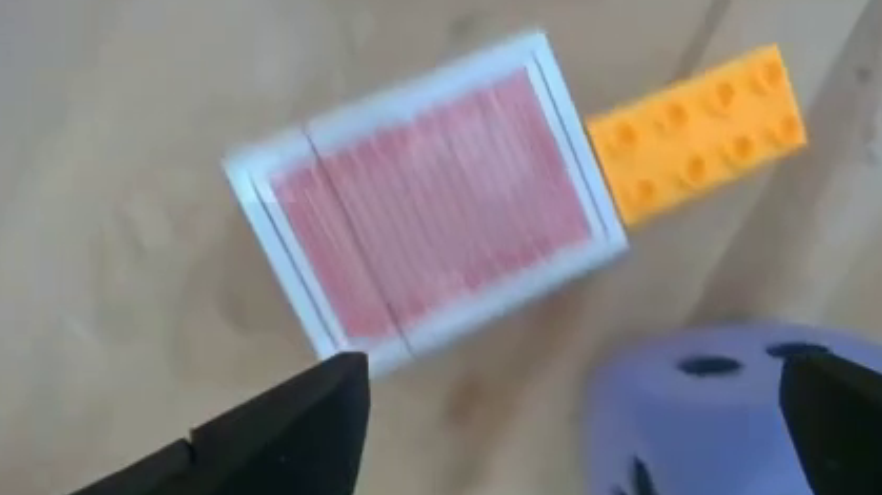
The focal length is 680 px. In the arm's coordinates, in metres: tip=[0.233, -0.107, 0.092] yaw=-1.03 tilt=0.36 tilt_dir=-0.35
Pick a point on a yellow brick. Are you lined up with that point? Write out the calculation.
Yellow brick: at (678, 142)
Where the gripper would land: (462, 286)
Offset right in the image ≈ 0.062 m
Offset up in the image ≈ 0.040 m
Image right, in the arm's axes = (cos(yaw), sin(yaw)) = (cos(-1.03), sin(-1.03)) = (0.515, -0.857)
Image up, in the arm's axes = (-sin(yaw), cos(yaw)) = (0.857, 0.515)
Move = offset right · image right + offset up · image up = 0.062 · (0.515, -0.857) + 0.040 · (0.857, 0.515) = (0.066, -0.033) m
Target = tip + move = (0.233, -0.107) + (0.066, -0.033) = (0.299, -0.140) m
Length of the move = √(0.066² + (-0.033)²) = 0.074 m
Lined up (within 0.02 m)? 0.074 ≥ 0.02, so no
